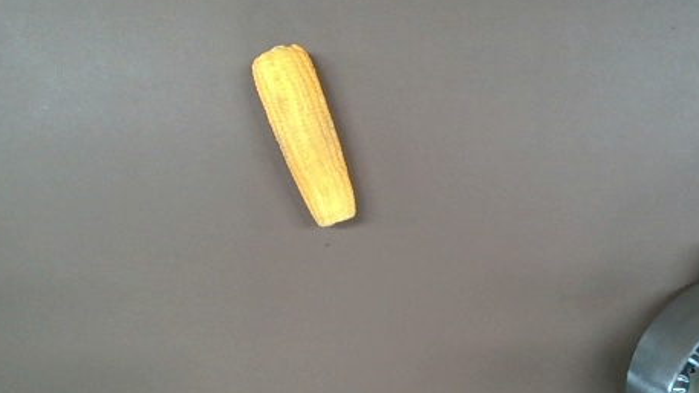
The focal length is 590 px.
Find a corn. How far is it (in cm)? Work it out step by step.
Position in the image: (285, 75)
Opposite edges: (275, 47), (334, 224)
Apparent size = sqrt((334 - 275)^2 + (224 - 47)^2) = 187 px
Real size: about 15.3 cm
Distance = focal length * real size / apparent size = 590 * 15.3 / 187 = 48.3 cm
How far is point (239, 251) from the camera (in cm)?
55.2
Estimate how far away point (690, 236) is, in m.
0.553
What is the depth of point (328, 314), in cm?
56.5
